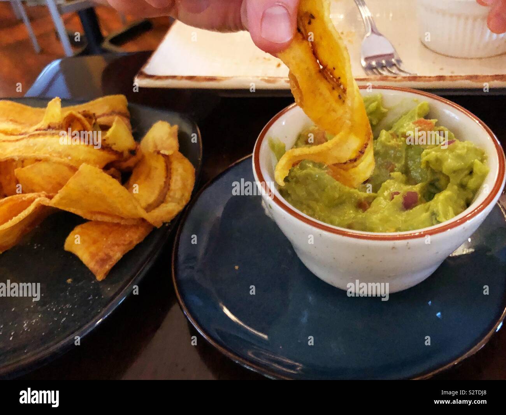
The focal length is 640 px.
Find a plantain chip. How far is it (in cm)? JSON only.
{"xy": [97, 197], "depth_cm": 26.0}
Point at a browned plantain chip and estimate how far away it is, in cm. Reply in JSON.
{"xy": [104, 244], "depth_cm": 25.7}
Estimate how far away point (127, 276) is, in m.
0.25
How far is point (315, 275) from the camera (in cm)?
24.5
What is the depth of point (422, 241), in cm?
20.8
